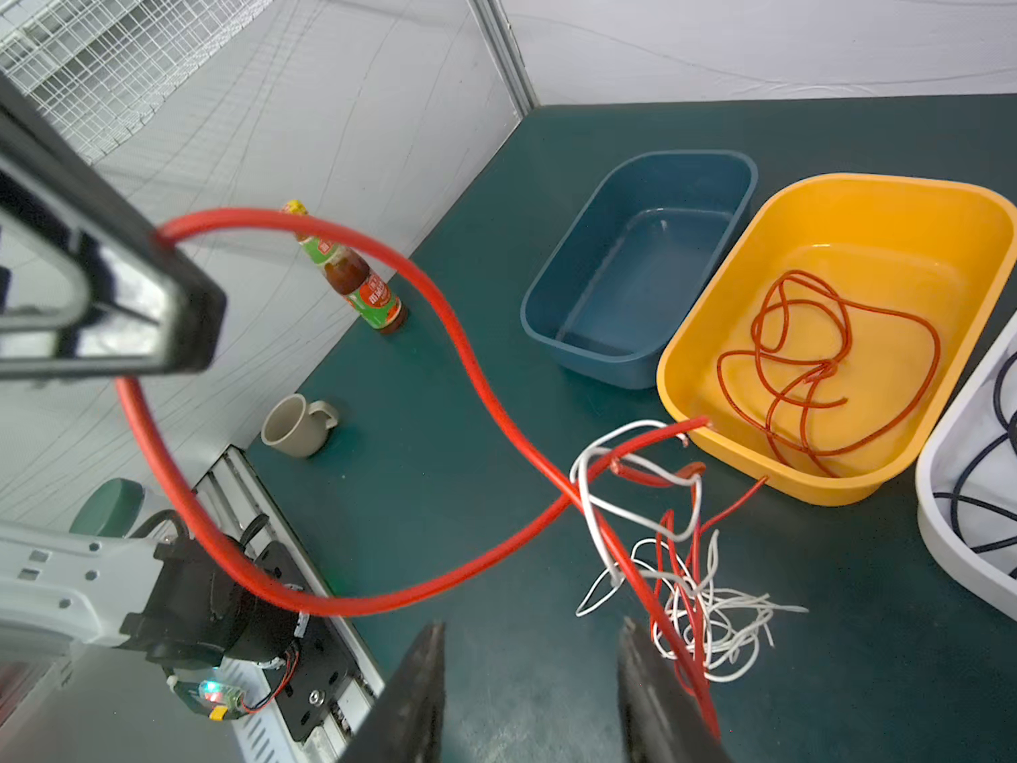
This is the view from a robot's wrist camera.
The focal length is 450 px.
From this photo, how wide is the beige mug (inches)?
3.1 inches
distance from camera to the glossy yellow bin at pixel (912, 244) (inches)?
14.7 inches
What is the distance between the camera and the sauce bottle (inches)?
22.3 inches
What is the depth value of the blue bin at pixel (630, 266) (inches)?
20.2 inches
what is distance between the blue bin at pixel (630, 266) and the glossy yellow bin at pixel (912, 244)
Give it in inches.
9.6 inches
